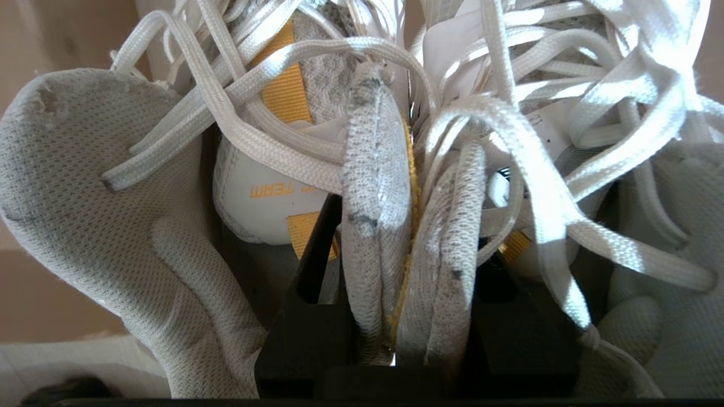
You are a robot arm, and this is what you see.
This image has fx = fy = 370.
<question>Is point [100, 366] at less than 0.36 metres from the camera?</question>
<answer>nope</answer>
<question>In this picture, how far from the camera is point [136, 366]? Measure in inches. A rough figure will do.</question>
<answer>roughly 20 inches</answer>
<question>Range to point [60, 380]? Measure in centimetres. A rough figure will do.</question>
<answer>roughly 51 centimetres</answer>
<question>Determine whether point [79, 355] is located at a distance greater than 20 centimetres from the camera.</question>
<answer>yep</answer>
